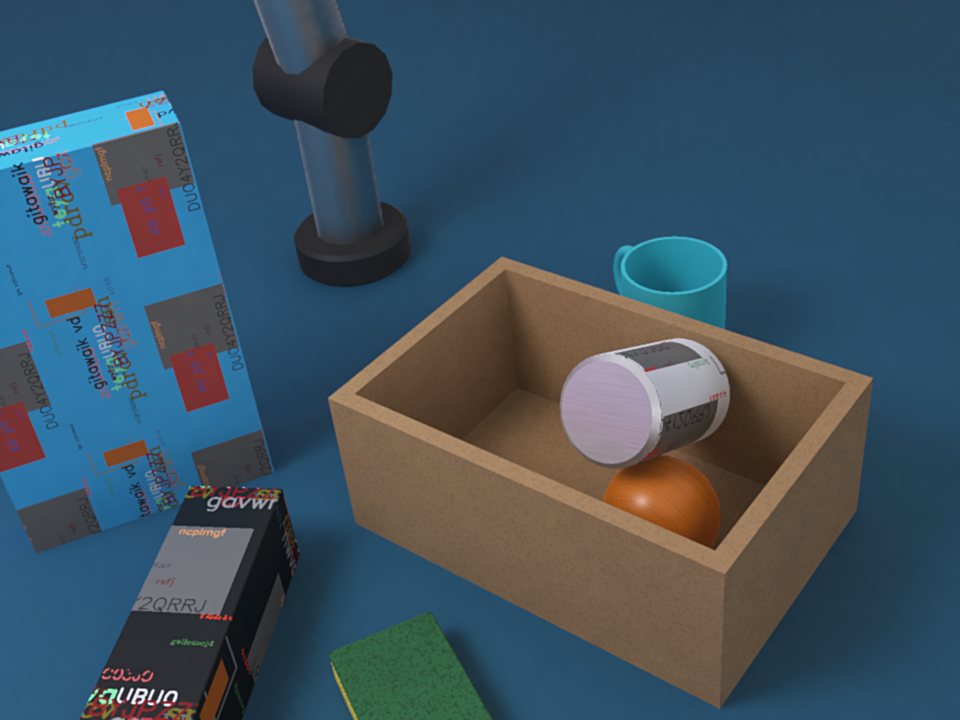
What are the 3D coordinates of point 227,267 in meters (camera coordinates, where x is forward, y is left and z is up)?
(1.204, 0.249, 0.091)

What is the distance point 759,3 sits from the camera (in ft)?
5.231

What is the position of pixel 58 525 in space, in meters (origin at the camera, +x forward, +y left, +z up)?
(0.903, 0.312, -0.122)

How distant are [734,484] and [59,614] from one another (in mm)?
491

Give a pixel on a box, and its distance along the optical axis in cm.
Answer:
[113,327], 83.2 cm

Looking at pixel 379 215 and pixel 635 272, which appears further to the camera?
pixel 379 215

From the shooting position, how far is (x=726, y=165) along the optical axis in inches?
49.92

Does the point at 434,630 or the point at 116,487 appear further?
the point at 116,487

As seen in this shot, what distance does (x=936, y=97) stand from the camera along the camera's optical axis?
1.342m

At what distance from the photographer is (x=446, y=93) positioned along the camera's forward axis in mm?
1470

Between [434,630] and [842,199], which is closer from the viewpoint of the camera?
[434,630]

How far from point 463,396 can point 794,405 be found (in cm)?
25.4

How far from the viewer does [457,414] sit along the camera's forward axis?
3.099ft

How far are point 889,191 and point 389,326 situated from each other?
51.1 centimetres

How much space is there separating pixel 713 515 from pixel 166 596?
354 millimetres

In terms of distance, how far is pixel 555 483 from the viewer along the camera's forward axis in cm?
74.2

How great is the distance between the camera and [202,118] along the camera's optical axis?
148.0cm

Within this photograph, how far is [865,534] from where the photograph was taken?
0.845 metres
